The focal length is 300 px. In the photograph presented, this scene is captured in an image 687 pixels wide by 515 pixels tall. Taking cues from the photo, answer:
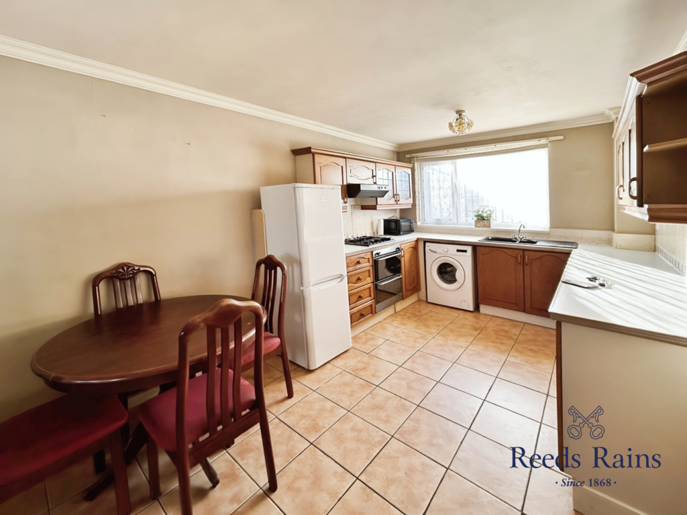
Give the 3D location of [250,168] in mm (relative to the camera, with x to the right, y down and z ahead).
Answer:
(-856, -819, 2807)

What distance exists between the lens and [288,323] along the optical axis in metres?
2.73

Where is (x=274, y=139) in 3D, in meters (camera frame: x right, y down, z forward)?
(-0.68, -1.15, 2.97)

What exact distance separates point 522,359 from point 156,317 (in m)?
2.90

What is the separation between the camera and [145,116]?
7.01 feet

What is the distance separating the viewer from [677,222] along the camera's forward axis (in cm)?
119

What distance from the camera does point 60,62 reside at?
5.80 ft

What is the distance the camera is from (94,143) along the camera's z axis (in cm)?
192

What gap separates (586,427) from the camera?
1.36 m

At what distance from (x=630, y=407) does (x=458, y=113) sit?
275 centimetres

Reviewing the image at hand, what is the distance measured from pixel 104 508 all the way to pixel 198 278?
1.44 m

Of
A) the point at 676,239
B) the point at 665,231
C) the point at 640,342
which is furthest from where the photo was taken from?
the point at 665,231

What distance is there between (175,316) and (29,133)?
129cm

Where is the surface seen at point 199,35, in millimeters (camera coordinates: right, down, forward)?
(-757, -1166, 1602)

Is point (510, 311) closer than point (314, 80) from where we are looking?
No

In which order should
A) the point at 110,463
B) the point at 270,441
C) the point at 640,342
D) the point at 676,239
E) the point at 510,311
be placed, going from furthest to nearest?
the point at 510,311 > the point at 676,239 > the point at 110,463 > the point at 270,441 > the point at 640,342

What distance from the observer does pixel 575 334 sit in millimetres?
1360

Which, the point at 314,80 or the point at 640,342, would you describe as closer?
the point at 640,342

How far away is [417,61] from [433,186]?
292cm

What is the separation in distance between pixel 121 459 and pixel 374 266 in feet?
8.55

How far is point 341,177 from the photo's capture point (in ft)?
11.2

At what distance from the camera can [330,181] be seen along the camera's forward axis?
129 inches

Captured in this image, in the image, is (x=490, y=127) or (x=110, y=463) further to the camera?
(x=490, y=127)
